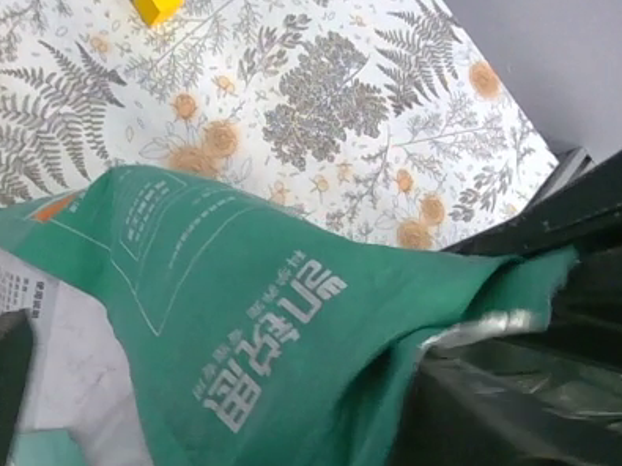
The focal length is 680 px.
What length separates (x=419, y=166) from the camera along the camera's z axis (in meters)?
0.660

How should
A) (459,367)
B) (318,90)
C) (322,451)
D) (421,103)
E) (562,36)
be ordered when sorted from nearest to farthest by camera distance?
(459,367) < (322,451) < (318,90) < (421,103) < (562,36)

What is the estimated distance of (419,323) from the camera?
0.137m

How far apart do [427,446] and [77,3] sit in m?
0.486

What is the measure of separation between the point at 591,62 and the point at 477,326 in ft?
2.230

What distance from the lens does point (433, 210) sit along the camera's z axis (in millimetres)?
656

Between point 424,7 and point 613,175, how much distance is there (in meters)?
0.616

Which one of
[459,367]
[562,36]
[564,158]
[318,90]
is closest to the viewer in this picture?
[459,367]

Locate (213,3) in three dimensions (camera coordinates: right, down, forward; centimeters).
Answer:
(-8.4, -19.5, 57.4)

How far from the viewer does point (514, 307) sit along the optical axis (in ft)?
0.492

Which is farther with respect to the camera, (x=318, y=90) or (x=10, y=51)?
(x=318, y=90)

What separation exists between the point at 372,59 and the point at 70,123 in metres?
0.309

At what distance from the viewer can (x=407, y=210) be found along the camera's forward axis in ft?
2.092

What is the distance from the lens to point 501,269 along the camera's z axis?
15.6cm

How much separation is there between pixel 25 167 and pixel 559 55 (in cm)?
56.9

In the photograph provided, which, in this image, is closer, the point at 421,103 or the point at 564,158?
the point at 421,103

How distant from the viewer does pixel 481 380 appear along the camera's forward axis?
0.109 meters

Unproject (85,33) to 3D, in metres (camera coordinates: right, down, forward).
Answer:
(-0.172, -0.153, 0.499)

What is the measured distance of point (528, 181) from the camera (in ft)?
2.435

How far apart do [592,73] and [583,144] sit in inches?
3.43

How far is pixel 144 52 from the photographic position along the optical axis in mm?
524

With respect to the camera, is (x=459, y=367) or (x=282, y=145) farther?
(x=282, y=145)

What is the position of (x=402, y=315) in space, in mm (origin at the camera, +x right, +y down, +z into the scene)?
(17, 16, 139)
